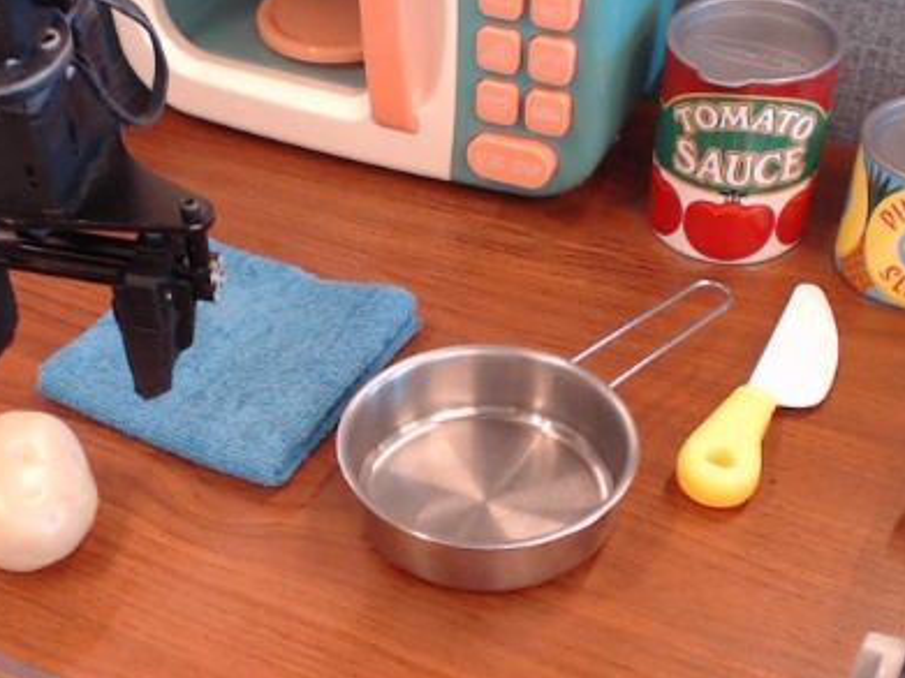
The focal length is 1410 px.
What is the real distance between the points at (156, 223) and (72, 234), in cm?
3.8
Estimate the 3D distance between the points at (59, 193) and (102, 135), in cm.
2.9
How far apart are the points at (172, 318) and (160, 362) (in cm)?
1.6
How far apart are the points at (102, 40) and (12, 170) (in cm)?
4.5
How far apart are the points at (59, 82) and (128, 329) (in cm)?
7.0
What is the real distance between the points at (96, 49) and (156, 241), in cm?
5.2
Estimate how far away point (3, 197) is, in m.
0.37
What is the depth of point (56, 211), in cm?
37.2
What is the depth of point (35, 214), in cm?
37.3
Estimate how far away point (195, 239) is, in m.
0.38
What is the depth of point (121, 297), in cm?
38.6
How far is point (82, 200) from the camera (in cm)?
37.8
